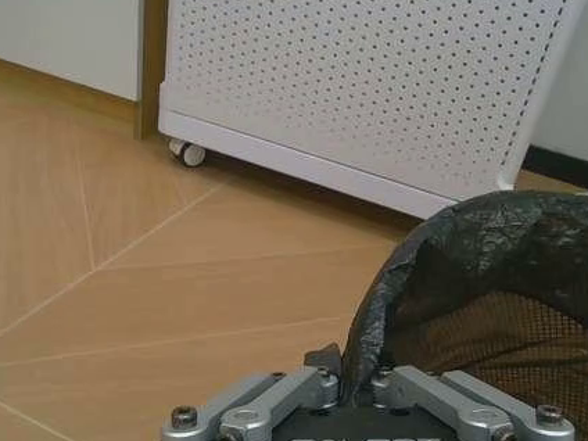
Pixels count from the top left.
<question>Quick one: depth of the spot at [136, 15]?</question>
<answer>881 mm</answer>
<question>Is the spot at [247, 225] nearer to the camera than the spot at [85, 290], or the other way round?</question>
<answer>the spot at [85, 290]</answer>
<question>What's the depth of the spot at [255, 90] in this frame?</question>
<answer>827 mm</answer>
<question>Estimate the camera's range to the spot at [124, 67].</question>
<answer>931 mm</answer>
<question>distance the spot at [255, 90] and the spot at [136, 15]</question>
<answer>238 mm</answer>
